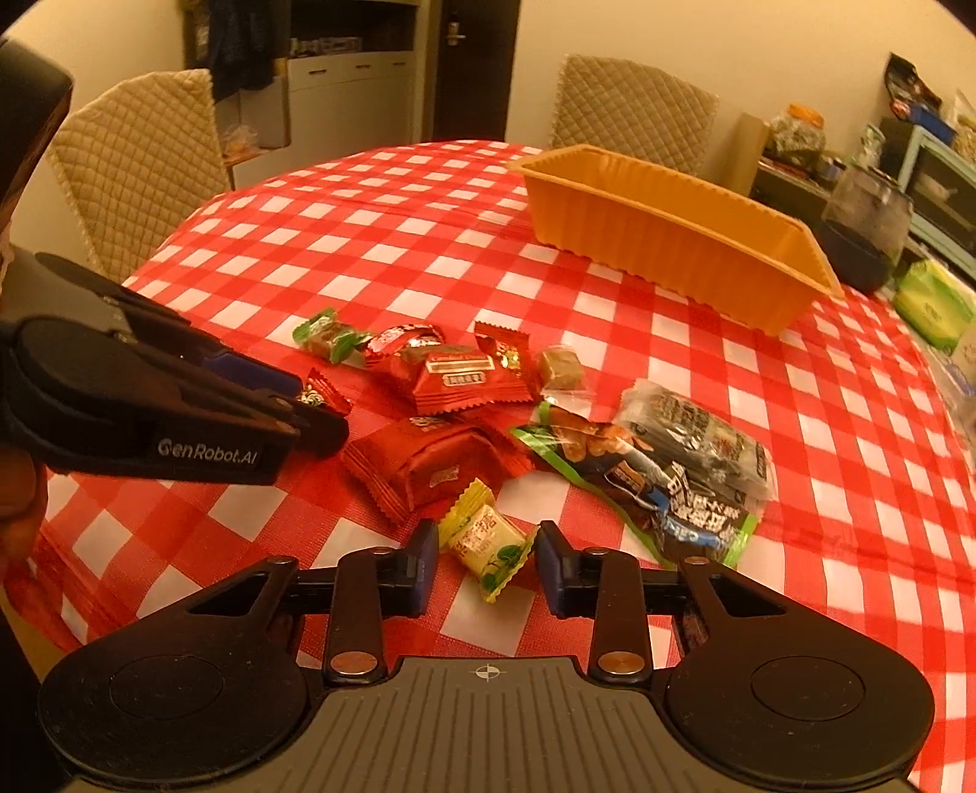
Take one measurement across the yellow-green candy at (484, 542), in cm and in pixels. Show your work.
Actual span ≈ 3.4 cm
Edge pixels: (450, 509), (516, 573)
Span in the image = √((516 − 450)² + (573 − 509)²) = 92 px
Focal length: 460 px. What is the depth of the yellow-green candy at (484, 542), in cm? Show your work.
Distance = focal length × actual span ÷ span in the image = 460 × 3.4 ÷ 92 = 17.0 cm
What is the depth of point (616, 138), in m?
1.018
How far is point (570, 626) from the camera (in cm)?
15.1
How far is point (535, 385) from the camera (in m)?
0.229
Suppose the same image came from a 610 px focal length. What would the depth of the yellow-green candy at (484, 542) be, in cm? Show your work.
Distance = focal length × actual span ÷ span in the image = 610 × 3.4 ÷ 92 = 22.5 cm
